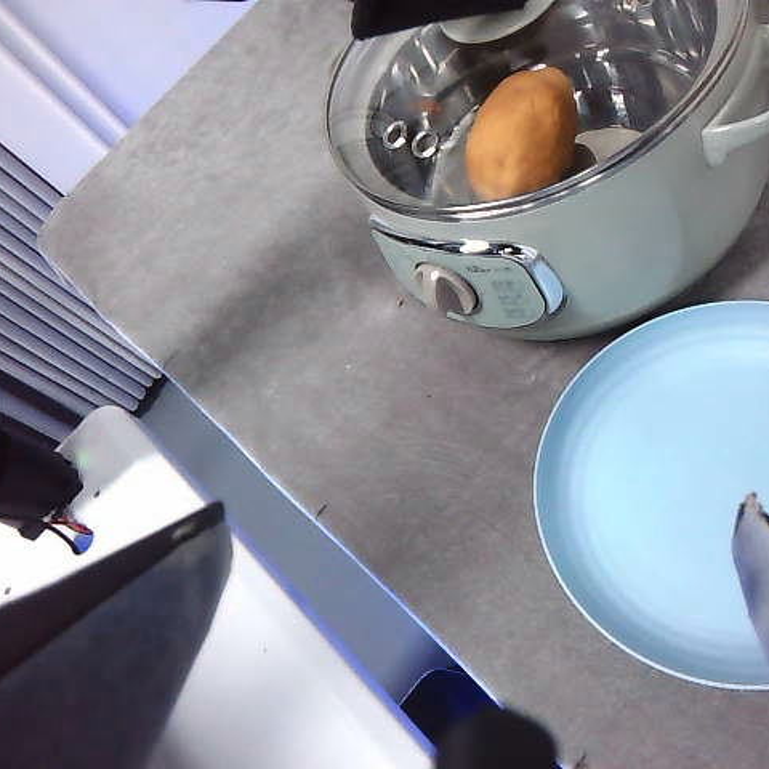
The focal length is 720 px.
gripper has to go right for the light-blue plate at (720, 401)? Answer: Yes.
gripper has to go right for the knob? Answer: No.
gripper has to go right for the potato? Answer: Yes.
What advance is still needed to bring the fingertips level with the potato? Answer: It's 32.1cm.
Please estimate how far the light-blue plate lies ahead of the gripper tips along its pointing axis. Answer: Around 25.2cm to go.
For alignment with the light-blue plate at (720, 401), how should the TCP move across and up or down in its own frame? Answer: Move the gripper 13.0cm to the right and 8.2cm down.
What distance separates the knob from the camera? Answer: About 40.1cm.
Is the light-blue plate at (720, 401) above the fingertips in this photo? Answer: Yes.
